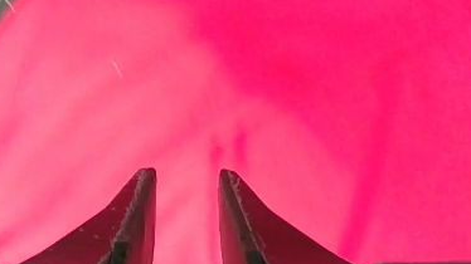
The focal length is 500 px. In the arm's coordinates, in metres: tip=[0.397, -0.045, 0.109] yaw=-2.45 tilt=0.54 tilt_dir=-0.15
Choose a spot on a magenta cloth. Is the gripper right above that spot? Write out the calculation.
Magenta cloth: pixel (252, 13)
Going straight down, the gripper lands at: (265, 67)
Offset right in the picture ≈ -0.007 m
Offset up in the picture ≈ 0.024 m
Picture right, in the arm's axes = (cos(yaw), sin(yaw)) = (cos(-2.45), sin(-2.45)) = (-0.770, -0.638)
Picture up, in the arm's axes = (-sin(yaw), cos(yaw)) = (0.638, -0.770)
Move = offset right × picture right + offset up × picture up = -0.007 × (-0.770, -0.638) + 0.024 × (0.638, -0.770) = (0.021, -0.014) m
Goal = tip + move = (0.397, -0.045) + (0.021, -0.014) = (0.418, -0.059) m
Length of the move = √(0.021² + (-0.014)²) = 0.025 m
Lined up (within 0.02 m)? 0.025 ≥ 0.02, so no
